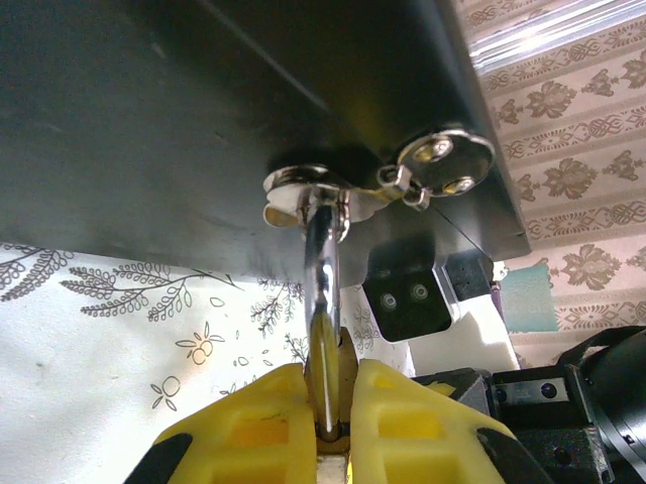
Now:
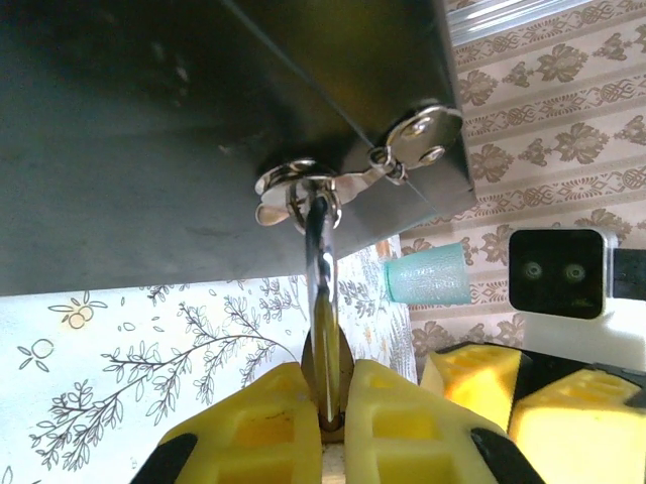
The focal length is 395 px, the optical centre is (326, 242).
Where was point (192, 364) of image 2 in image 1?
hidden
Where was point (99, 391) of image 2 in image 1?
hidden
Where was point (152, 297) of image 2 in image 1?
[262, 330]
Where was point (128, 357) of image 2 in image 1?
hidden
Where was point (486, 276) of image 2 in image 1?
[568, 301]
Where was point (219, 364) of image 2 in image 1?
hidden
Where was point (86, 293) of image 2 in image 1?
[205, 328]
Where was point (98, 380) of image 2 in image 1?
hidden
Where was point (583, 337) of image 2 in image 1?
out of view
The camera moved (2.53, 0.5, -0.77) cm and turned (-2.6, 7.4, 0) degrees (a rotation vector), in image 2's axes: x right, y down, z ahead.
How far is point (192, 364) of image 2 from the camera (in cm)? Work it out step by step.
In image 1: hidden, so can't triangulate
Depth by eye ≈ 17.0 cm
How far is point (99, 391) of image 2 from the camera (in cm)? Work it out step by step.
In image 1: hidden, so can't triangulate
Depth by eye ≈ 12.9 cm
